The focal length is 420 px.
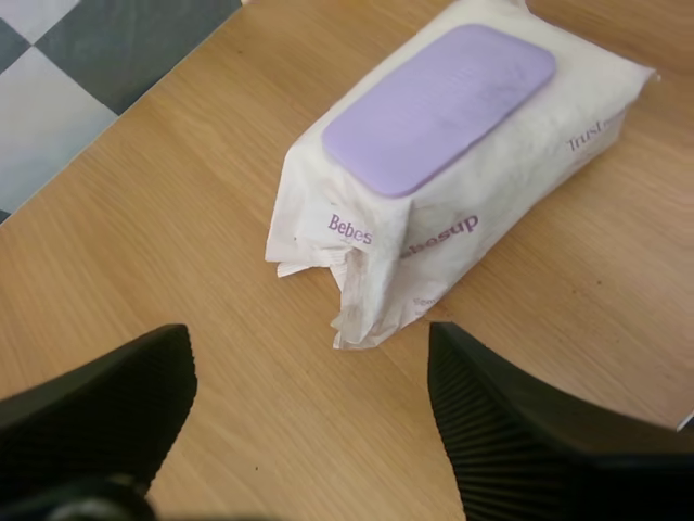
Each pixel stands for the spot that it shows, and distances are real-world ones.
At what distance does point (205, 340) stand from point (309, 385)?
8.0 cm

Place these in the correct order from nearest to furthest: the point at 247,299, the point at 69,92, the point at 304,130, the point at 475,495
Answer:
the point at 475,495 → the point at 247,299 → the point at 304,130 → the point at 69,92

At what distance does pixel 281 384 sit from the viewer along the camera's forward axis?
0.256 meters

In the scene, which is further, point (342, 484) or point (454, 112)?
point (342, 484)

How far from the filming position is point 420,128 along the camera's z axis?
7.70 inches

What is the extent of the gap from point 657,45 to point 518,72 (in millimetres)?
142

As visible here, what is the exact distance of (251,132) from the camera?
1.085ft

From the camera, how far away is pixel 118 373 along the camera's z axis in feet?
0.277

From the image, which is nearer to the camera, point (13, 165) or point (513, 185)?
point (513, 185)

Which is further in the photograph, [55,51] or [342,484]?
[55,51]

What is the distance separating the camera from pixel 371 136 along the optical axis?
202mm

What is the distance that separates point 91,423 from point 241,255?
0.224 meters

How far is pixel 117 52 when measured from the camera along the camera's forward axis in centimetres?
34.9

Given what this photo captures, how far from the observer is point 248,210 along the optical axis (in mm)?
306

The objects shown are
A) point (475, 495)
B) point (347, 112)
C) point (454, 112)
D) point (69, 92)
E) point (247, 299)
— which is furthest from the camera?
point (69, 92)

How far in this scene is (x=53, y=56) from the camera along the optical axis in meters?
0.325

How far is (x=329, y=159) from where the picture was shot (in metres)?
0.212

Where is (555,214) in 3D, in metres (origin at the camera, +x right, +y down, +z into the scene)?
(0.119, -0.027, 0.248)

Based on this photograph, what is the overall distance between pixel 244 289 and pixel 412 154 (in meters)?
0.153

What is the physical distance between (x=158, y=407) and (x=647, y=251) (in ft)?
0.812

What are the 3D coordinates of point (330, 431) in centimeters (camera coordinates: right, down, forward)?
(-1.4, 9.8, 24.0)

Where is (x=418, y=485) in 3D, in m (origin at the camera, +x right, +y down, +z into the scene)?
(0.033, 0.119, 0.219)

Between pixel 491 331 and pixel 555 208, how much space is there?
0.274ft
